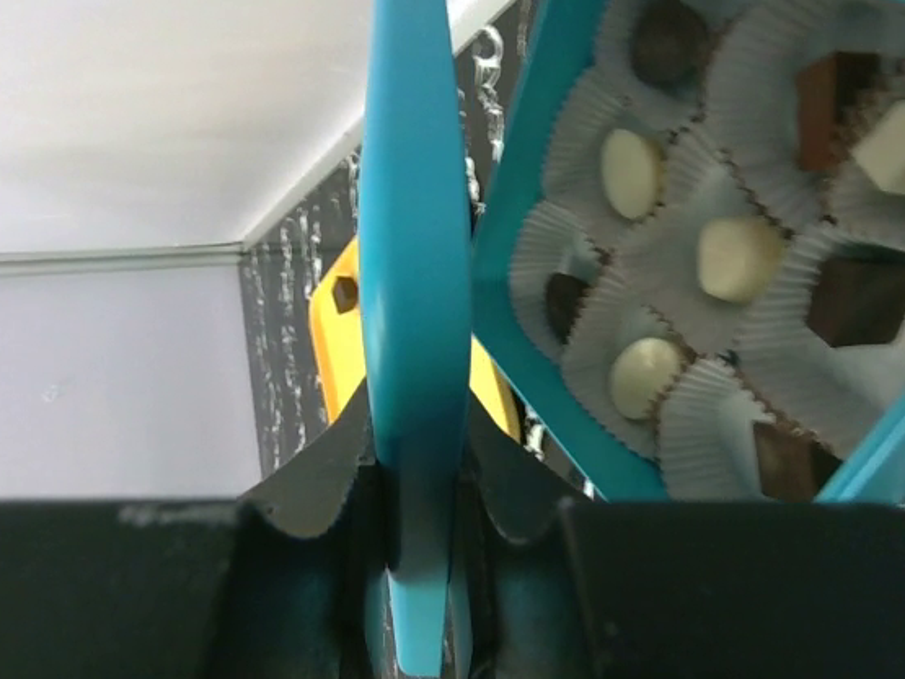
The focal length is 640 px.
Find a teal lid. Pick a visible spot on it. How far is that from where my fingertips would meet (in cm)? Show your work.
Where the fingertips would meet: pixel (417, 384), depth ≈ 14.9 cm
Teal lid: pixel (416, 229), depth ≈ 7.0 cm
Ahead = object depth - fingertip depth = 7.0 - 14.9 = -7.9 cm
Right of the fingertips ≈ 0.1 cm
Down from the fingertips ≈ -2.7 cm
Straight-line distance = sqrt(ahead^2 + right^2 + down^2) = sqrt((-7.9)^2 + 0.1^2 + (-2.7)^2) = 8.3 cm
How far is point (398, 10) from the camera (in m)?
0.09
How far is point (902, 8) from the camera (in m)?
0.17
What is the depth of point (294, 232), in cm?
74.9
